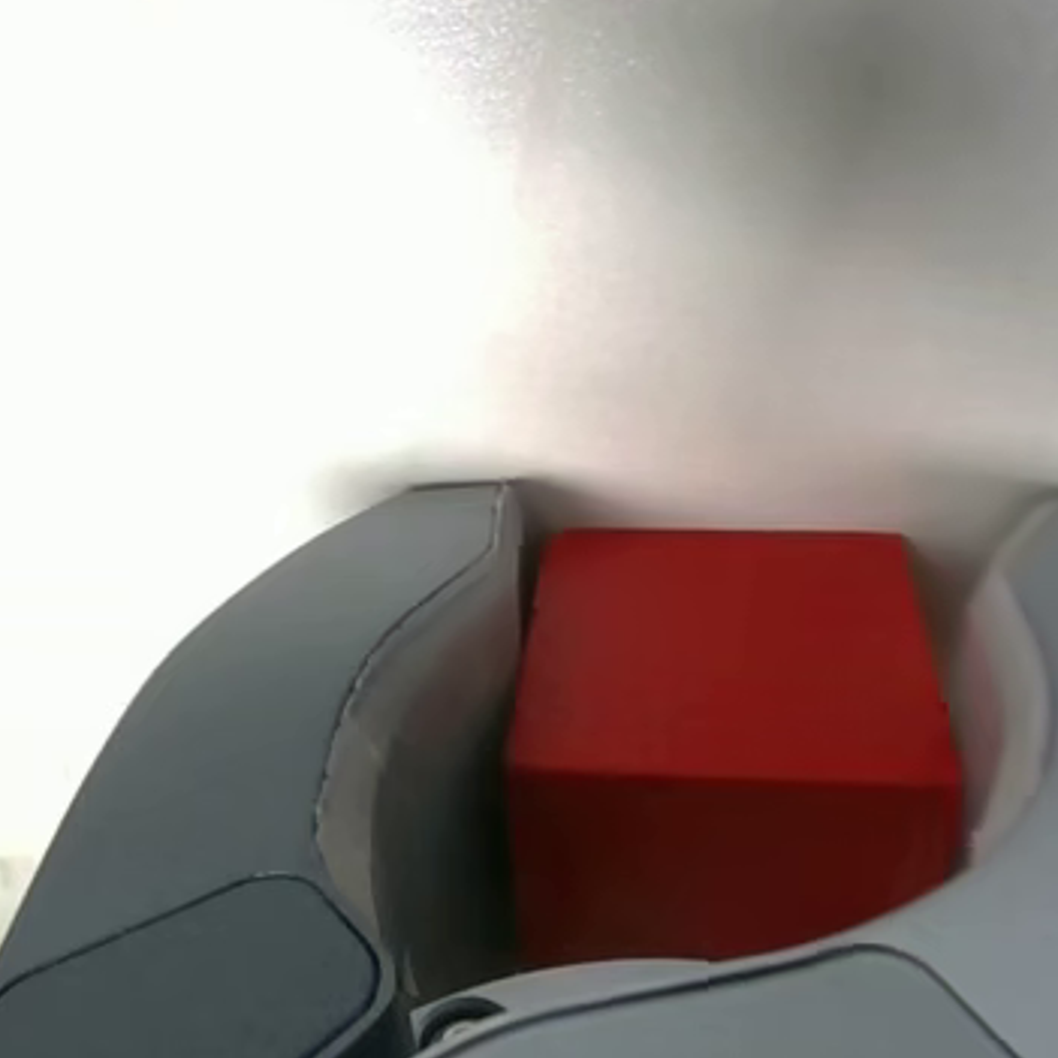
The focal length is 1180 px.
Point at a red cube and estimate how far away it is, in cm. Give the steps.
Location: (733, 758)
Edge pixels: (508, 751), (947, 729)
Span in the image = √((947 − 508)² + (751 − 729)²) = 440 px
True span ≈ 3.9 cm
Depth = focal length × true span ÷ span in the image = 1180 × 3.9 ÷ 440 = 10.5 cm
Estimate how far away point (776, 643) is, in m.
0.114
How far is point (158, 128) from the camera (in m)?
0.115
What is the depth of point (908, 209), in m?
0.109
